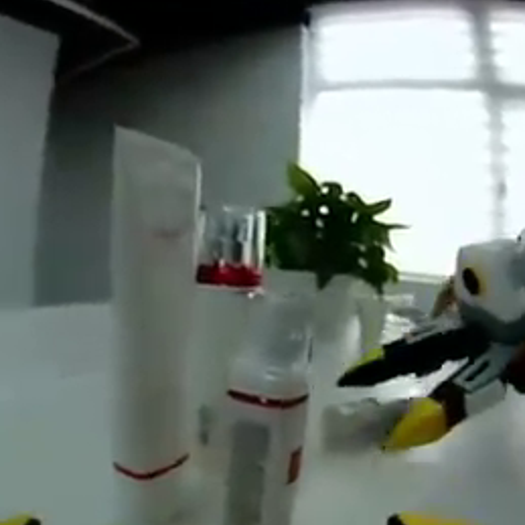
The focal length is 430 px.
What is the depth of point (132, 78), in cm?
303.9
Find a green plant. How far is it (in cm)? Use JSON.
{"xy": [329, 234], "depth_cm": 88.7}
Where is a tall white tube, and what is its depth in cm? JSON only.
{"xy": [157, 173], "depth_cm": 18.5}
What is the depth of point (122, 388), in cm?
19.0
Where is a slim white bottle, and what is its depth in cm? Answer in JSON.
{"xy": [266, 410], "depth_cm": 16.2}
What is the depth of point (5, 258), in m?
2.545
